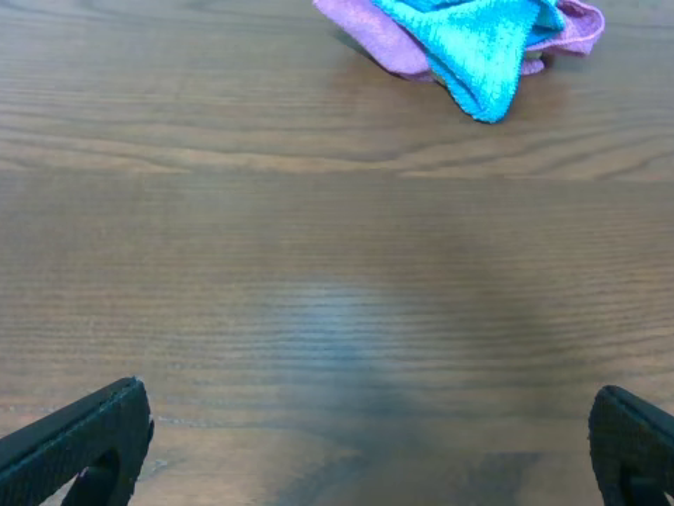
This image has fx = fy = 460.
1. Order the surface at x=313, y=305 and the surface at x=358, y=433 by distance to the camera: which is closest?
The surface at x=358, y=433.
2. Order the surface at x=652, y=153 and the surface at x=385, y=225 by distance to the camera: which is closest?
The surface at x=385, y=225.
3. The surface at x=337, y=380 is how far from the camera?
Approximately 22.0 cm.
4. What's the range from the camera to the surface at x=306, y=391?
Approximately 21.7 cm.
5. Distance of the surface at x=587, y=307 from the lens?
Approximately 24.5 cm.
